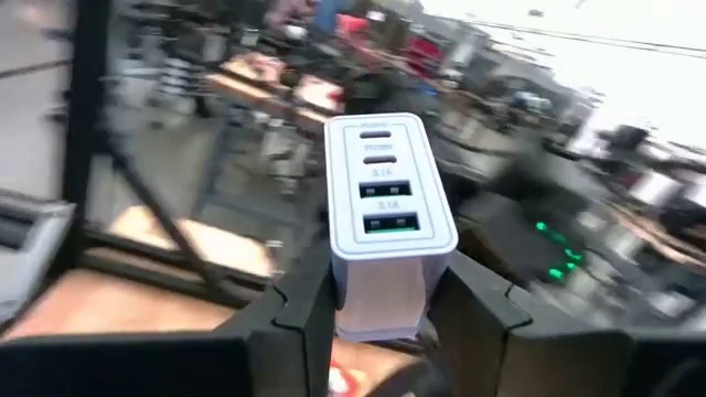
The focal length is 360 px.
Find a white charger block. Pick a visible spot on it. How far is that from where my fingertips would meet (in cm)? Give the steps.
Where the fingertips would meet: at (386, 256), depth ≈ 10.9 cm
White charger block: at (386, 222), depth ≈ 8.4 cm
Ahead = object depth - fingertip depth = 8.4 - 10.9 = -2.5 cm
Right of the fingertips ≈ -0.2 cm
Down from the fingertips ≈ -1.2 cm
Total distance = sqrt(ahead^2 + right^2 + down^2) = sqrt((-2.5)^2 + (-0.2)^2 + (-1.2)^2) = 2.8 cm
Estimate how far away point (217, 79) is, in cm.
161.1
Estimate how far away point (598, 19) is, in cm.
416.1
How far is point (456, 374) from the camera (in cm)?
8.2
